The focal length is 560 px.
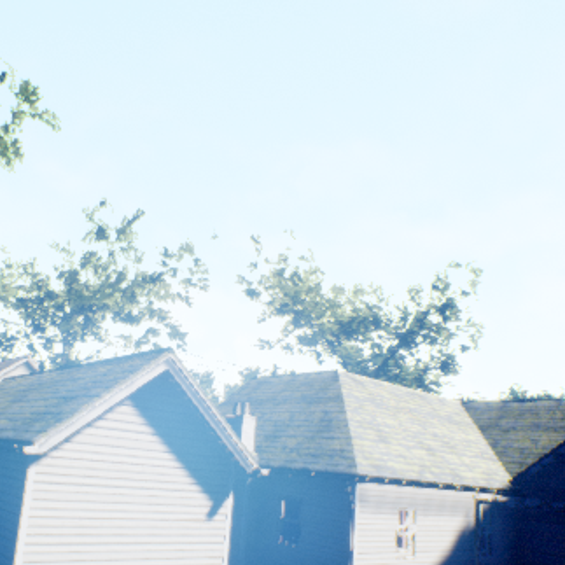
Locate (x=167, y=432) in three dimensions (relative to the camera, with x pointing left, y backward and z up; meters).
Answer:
(2.65, -12.22, -3.48)

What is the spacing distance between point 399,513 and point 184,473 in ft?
29.8

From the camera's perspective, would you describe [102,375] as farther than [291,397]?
No

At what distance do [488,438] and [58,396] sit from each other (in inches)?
843

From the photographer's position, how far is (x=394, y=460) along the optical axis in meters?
18.7

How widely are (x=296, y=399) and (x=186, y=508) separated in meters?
11.7

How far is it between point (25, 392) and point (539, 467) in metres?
19.2

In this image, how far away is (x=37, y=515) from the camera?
974cm

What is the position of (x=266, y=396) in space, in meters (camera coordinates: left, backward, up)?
(0.80, -25.29, -5.30)

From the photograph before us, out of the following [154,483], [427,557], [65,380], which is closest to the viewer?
[154,483]

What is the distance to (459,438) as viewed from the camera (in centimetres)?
2521

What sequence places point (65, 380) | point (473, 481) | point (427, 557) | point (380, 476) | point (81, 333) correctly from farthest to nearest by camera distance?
point (81, 333) > point (473, 481) > point (427, 557) > point (380, 476) > point (65, 380)

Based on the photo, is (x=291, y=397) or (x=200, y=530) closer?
(x=200, y=530)

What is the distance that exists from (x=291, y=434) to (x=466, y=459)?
7.51 metres

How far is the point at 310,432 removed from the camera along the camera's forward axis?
20.0 m

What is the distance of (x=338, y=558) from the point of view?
53.0 feet

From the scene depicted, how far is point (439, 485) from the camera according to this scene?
63.3 feet

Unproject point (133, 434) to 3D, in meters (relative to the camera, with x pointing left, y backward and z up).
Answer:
(3.26, -11.60, -3.36)

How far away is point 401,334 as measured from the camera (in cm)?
4614

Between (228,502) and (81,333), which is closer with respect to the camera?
(228,502)

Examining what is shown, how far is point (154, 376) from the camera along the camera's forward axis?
12.3 m

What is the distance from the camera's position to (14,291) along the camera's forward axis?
110 feet

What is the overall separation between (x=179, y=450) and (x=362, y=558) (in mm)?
7425
